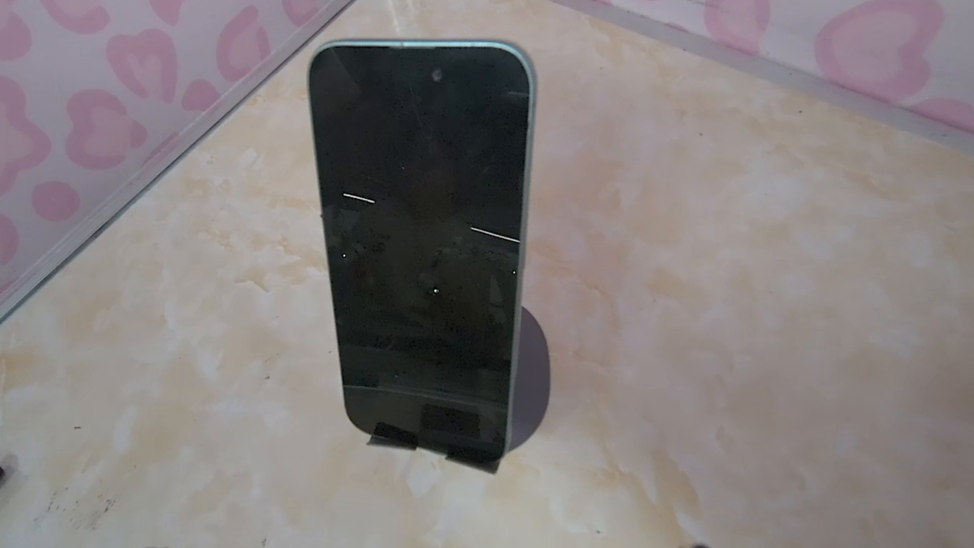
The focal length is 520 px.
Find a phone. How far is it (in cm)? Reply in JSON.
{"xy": [419, 109], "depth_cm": 15.3}
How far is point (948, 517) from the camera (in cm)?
20.0
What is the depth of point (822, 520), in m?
0.209
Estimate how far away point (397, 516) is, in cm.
24.5
